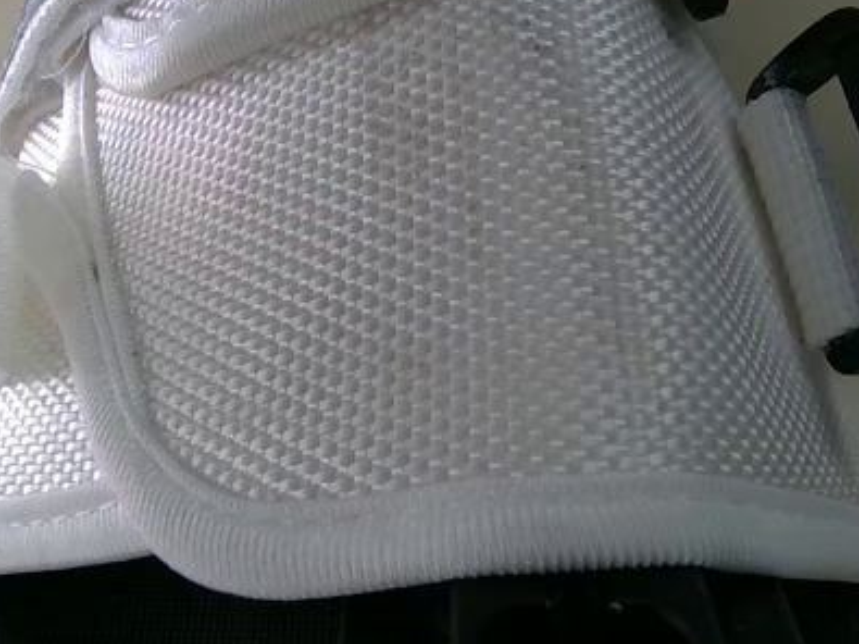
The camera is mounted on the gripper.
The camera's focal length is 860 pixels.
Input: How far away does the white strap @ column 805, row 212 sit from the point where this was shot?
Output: 9.1 centimeters
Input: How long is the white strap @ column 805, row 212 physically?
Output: 2.8 centimeters
